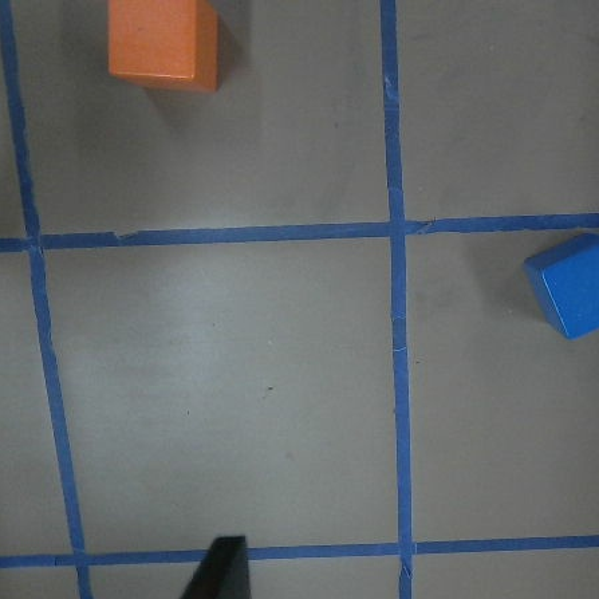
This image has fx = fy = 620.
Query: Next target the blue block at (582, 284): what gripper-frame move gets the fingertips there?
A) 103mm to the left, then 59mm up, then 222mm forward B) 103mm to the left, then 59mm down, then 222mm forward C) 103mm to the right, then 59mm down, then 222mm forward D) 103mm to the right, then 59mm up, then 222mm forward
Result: D)
